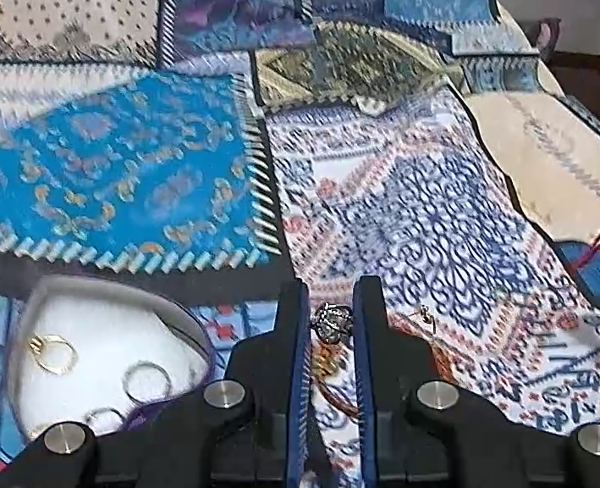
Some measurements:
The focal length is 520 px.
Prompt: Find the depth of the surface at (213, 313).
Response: 28.5 centimetres

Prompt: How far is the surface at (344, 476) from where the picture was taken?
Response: 18.7 centimetres

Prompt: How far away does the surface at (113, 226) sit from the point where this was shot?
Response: 31.5 centimetres

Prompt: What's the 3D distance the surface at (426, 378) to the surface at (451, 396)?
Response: 0.9 centimetres

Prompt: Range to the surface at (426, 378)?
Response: 9.0 centimetres

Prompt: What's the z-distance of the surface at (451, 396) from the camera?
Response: 8.1 centimetres

